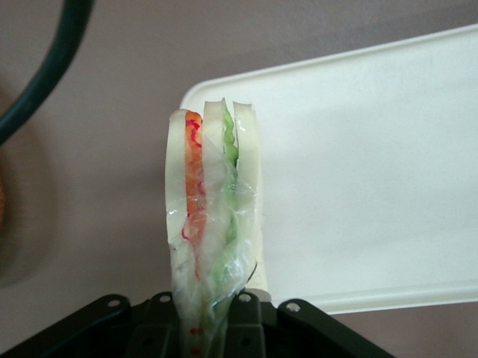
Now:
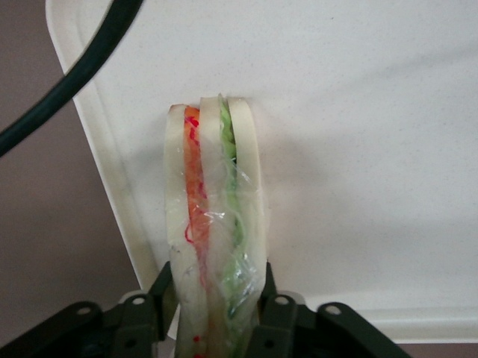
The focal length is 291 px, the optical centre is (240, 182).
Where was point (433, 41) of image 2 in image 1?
[402, 134]
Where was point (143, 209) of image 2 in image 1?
hidden
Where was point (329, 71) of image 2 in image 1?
[346, 147]
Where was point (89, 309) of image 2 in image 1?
on the gripper
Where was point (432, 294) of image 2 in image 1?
[407, 277]
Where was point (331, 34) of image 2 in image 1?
[348, 128]
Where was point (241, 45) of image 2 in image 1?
[296, 131]
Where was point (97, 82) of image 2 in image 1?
hidden
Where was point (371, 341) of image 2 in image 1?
on the gripper
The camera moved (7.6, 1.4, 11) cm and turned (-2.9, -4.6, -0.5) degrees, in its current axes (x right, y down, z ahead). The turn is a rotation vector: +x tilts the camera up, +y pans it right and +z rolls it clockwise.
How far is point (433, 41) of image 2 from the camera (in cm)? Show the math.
Match in image 1: (402, 134)
Lens distortion: small
Corrected for the turn = (402, 134) rotated by (2.9, 4.6, 0.5) degrees = (436, 117)
Disparity in y = 117 − 41 = 76 px
Pixels from centre = 117 − 182 = -65 px
Depth = (focal length × move down − pixels from centre × move ahead) ÷ disparity = (291 × 1.4 − (-65) × 11) ÷ 76 = (407.4 − (-715)) ÷ 76 = 1122.4 ÷ 76 = 14.8 cm
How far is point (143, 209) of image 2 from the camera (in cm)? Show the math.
Match in image 1: hidden, so can't triangulate
Depth by eye ≈ 20.8 cm
